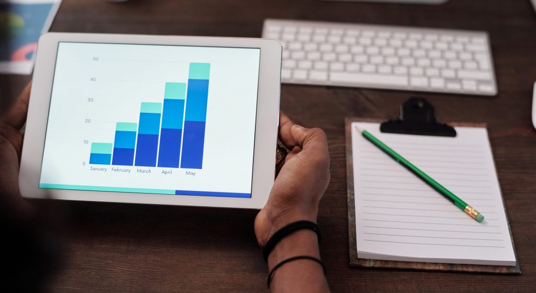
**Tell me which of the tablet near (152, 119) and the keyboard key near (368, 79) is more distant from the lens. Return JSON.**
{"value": "keyboard key"}

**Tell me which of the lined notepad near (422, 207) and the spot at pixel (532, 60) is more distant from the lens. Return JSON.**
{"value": "spot at pixel (532, 60)"}

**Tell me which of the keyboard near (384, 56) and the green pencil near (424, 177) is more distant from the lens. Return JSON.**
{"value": "keyboard"}

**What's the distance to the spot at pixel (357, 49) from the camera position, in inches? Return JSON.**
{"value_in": 24.5}

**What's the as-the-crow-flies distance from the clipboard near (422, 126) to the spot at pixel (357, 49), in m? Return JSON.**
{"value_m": 0.126}

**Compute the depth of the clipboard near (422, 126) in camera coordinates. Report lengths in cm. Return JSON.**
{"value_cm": 57.0}

